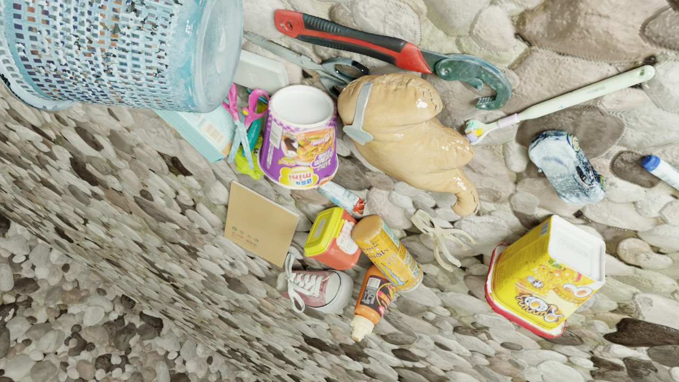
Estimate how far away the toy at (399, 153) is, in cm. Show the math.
Opposite edges: (366, 75), (463, 216)
Physical size ≈ 20.1 cm
Size in the image = sqrt((463 - 366)^2 + (216 - 75)^2) = 171 px
Focal length ≈ 490 px
Distance = focal length * physical size / size in the image = 490 * 20.1 / 171 = 57.6 cm
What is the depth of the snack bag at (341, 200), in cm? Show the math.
Opposite edges: (317, 187), (362, 214)
Physical size ≈ 8.2 cm
Size in the image = sqrt((362 - 317)^2 + (214 - 187)^2) = 52 px
Distance = focal length * physical size / size in the image = 490 * 8.2 / 52 = 77.3 cm
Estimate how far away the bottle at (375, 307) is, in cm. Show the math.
Opposite edges: (378, 268), (355, 341)
Physical size ≈ 13.8 cm
Size in the image = sqrt((378 - 355)^2 + (341 - 268)^2) = 77 px
Distance = focal length * physical size / size in the image = 490 * 13.8 / 77 = 87.8 cm
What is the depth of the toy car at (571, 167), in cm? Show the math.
Opposite edges: (541, 132), (594, 202)
Physical size ≈ 9.6 cm
Size in the image = sqrt((594 - 541)^2 + (202 - 132)^2) = 88 px
Distance = focal length * physical size / size in the image = 490 * 9.6 / 88 = 53.5 cm
